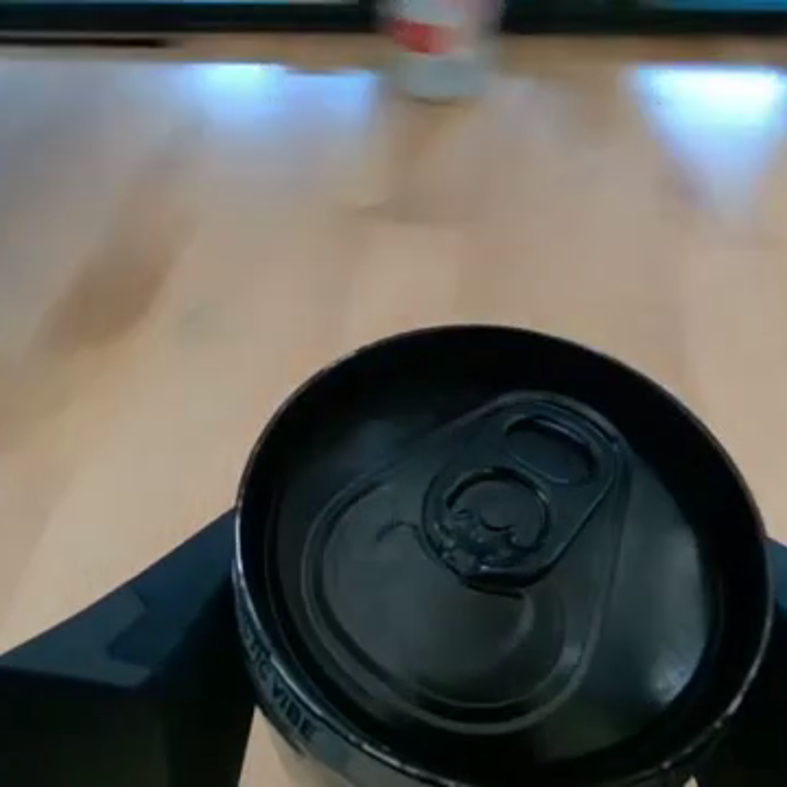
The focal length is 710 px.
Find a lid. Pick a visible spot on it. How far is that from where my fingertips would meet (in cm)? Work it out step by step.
Where the fingertips would meet: pixel (430, 525), depth ≈ 11.0 cm
Lid: pixel (506, 615), depth ≈ 6.7 cm
Ahead = object depth - fingertip depth = 6.7 - 11.0 = -4.3 cm
Right of the fingertips ≈ 0.3 cm
Down from the fingertips ≈ 0.1 cm
Distance = sqrt(ahead^2 + right^2 + down^2) = sqrt((-4.3)^2 + 0.3^2 + 0.1^2) = 4.3 cm
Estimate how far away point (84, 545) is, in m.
0.254
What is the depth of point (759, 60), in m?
0.433
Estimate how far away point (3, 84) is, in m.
0.482
